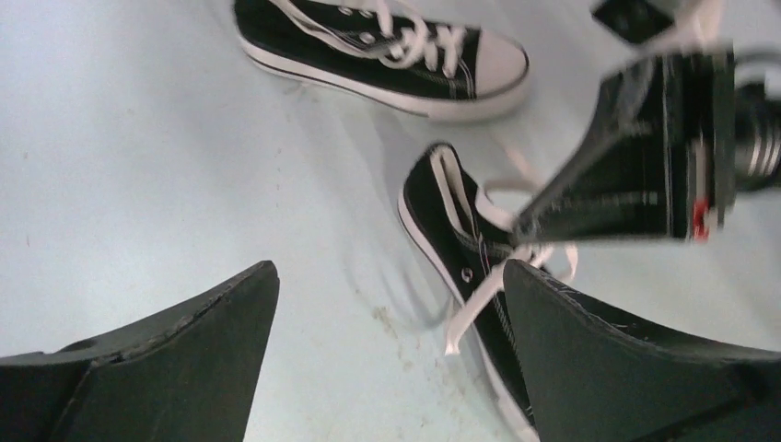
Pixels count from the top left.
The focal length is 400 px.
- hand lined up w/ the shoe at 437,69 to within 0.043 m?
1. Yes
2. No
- 2
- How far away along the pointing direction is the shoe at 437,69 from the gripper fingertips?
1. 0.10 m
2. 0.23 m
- 2
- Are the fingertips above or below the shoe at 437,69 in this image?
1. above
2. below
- 2
